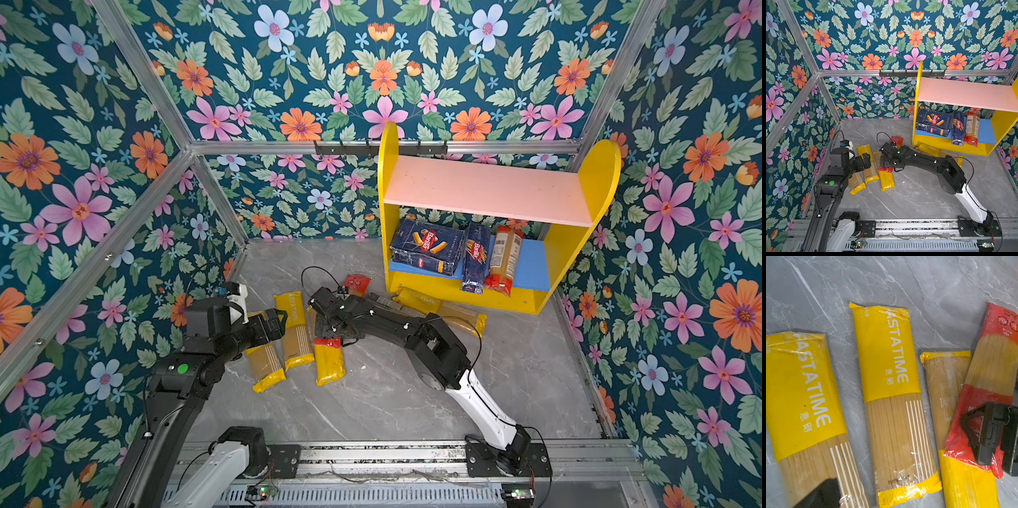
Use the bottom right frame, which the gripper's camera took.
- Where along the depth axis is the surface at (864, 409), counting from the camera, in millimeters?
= 331
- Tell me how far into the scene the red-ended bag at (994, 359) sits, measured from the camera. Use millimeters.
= 325
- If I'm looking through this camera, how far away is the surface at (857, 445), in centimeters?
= 31.7
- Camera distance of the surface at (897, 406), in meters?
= 0.305
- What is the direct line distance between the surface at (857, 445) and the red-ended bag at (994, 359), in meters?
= 0.237
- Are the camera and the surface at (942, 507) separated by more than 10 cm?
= Yes
